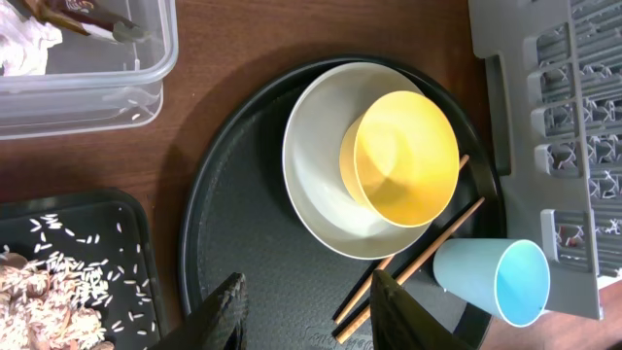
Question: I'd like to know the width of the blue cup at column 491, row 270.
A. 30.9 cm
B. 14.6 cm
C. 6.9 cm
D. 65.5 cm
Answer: C

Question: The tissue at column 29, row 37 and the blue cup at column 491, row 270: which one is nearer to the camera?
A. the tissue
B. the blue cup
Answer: A

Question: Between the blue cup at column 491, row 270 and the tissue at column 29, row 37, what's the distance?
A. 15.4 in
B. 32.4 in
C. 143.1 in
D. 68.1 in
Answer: A

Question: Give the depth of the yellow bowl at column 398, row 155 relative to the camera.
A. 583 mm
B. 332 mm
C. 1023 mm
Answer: B

